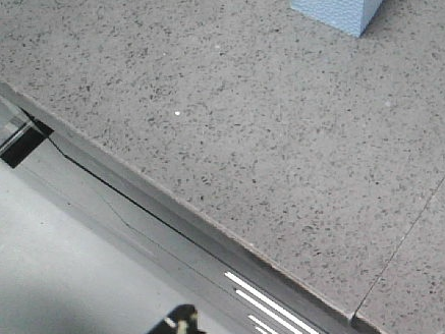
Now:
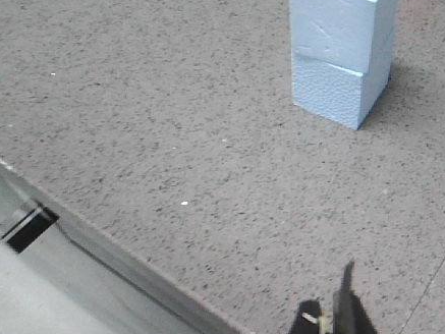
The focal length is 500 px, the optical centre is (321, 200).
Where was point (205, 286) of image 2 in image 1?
[201, 198]
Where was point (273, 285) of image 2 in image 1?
[271, 198]
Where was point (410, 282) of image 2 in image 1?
[411, 197]
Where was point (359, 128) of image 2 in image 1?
[362, 36]
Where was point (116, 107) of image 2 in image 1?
[100, 9]
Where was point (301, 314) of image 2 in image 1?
on the gripper
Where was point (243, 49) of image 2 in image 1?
out of view
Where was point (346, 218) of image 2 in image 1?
[346, 131]
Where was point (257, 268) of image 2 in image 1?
[254, 180]
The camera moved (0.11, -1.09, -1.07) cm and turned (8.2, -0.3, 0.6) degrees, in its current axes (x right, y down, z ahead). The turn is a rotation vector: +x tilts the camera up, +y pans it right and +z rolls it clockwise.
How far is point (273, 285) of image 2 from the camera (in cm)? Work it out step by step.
Same point in image 1: (271, 198)
Lens distortion: small
Without the rotation = (271, 198) rotated by (-8.2, 0.3, -0.6) degrees = (274, 271)
Shift in y = 271 − 285 = -14 px
Pixels from centre = 271 − 200 = 71 px
Depth = (focal length × move down − pixels from centre × move ahead) / shift = (500 × (-1.09) − 71 × (-1.07)) / (-14) = (-545 − (-75.97)) / (-14) = -469.03 / (-14) = 33.5 cm
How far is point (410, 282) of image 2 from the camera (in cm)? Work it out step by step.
Same point in image 1: (411, 197)
Lens distortion: small
Without the rotation = (411, 197) rotated by (-8.2, 0.3, -0.6) degrees = (415, 268)
Shift in y = 268 − 282 = -14 px
Pixels from centre = 268 − 200 = 68 px
Depth = (focal length × move down − pixels from centre × move ahead) / shift = (500 × (-1.09) − 68 × (-1.07)) / (-14) = (-545 − (-72.76)) / (-14) = -472.24 / (-14) = 33.7 cm
